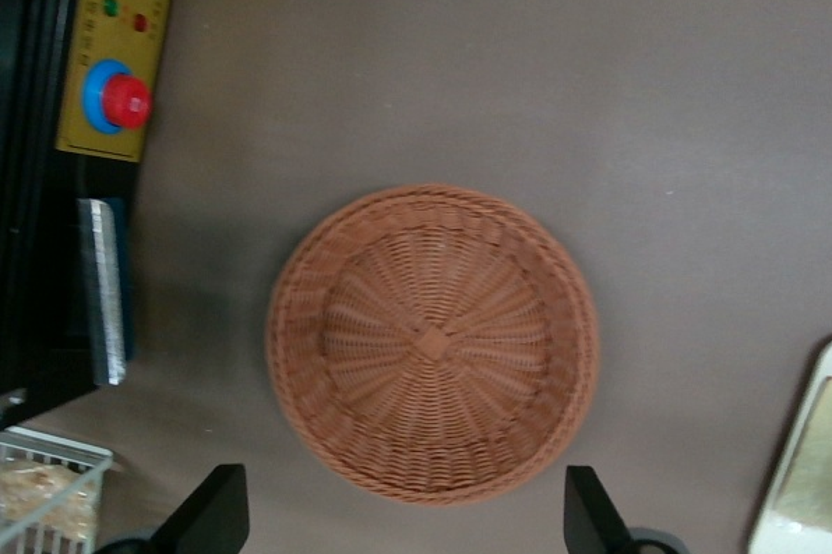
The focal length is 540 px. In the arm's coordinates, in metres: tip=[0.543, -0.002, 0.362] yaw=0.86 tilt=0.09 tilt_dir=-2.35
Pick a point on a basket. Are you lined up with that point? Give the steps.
Basket: pixel (432, 343)
Going straight down, the gripper lands at: (467, 296)
Offset right in the picture ≈ -0.033 m
Offset up in the picture ≈ -0.047 m
Picture right, in the arm's axes = (cos(yaw), sin(yaw)) = (cos(0.86), sin(0.86)) = (0.652, 0.758)
Picture up, in the arm's axes = (-sin(yaw), cos(yaw)) = (-0.758, 0.652)
Move = offset right · picture right + offset up · picture up = -0.033 · (0.652, 0.758) + (-0.047) · (-0.758, 0.652) = (0.014, -0.056) m
Target = tip + move = (0.543, -0.002) + (0.014, -0.056) = (0.557, -0.058) m
Distance to move = √(0.014² + (-0.056)²) = 0.058 m
Lined up (within 0.02 m)? 0.058 ≥ 0.02, so no
